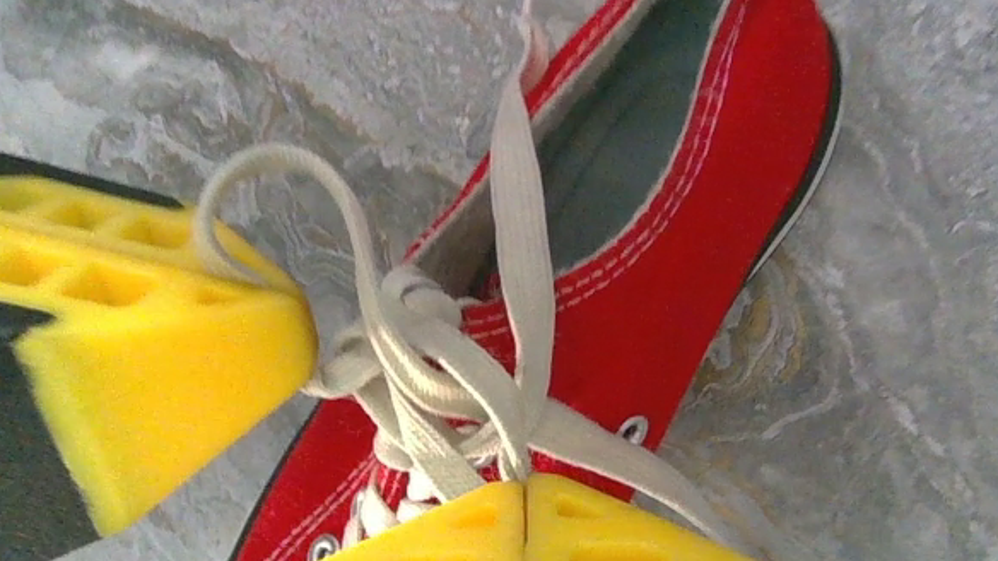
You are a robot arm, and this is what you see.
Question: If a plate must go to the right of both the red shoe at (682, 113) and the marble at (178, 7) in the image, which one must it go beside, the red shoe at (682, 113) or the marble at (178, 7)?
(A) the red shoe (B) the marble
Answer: (A)

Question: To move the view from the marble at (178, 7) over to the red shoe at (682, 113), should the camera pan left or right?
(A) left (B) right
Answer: (B)

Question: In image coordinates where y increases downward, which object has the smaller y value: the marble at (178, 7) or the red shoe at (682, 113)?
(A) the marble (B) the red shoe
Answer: (A)

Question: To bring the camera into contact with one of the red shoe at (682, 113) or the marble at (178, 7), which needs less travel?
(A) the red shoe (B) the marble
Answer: (A)

